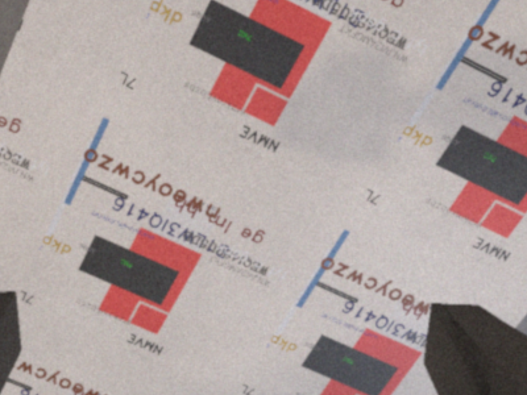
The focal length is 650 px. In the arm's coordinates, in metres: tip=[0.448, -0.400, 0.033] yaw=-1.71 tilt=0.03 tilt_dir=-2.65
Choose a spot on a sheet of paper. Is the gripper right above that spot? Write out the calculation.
Sheet of paper: pixel (301, 121)
Spot straight below the gripper: (217, 142)
Error right in the image: about 0.028 m
Error up in the image: about 0.008 m
Image right, in the arm's axes = (cos(yaw), sin(yaw)) = (cos(-1.71), sin(-1.71)) = (-0.139, -0.990)
Image up, in the arm's axes = (-sin(yaw), cos(yaw)) = (0.990, -0.139)
Move = error right * image right + error up * image up = 0.028 * (-0.139, -0.990) + 0.008 * (0.990, -0.139) = (0.004, -0.029) m
Goal = tip + move = (0.448, -0.400) + (0.004, -0.029) = (0.452, -0.429) m
Length of the move = sqrt(0.004^2 + (-0.029)^2) = 0.029 m
Lined up (within 0.02 m)? 0.029 >= 0.02, so no
